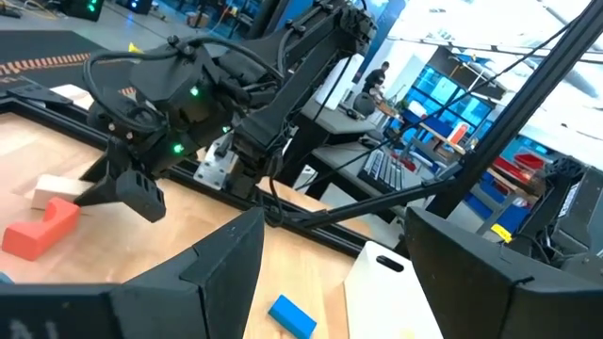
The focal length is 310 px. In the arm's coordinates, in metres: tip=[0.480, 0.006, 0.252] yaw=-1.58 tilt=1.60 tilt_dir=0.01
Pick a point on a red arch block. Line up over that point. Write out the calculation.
Red arch block: pixel (40, 229)
Where the gripper would land: below the image
Offset right in the image ≈ -0.191 m
Offset up in the image ≈ 0.159 m
Image right, in the arm's axes = (cos(yaw), sin(yaw)) = (cos(-1.58), sin(-1.58)) = (-0.009, -1.000)
Image up, in the arm's axes = (-sin(yaw), cos(yaw)) = (1.000, -0.009)
Move = offset right * image right + offset up * image up = -0.191 * (-0.009, -1.000) + 0.159 * (1.000, -0.009) = (0.161, 0.190) m
Target = tip + move = (0.480, 0.006) + (0.161, 0.190) = (0.641, 0.196) m
Length of the move = sqrt(0.161^2 + 0.190^2) = 0.249 m
Lined up already (within 0.02 m)? 0.249 >= 0.02, so no
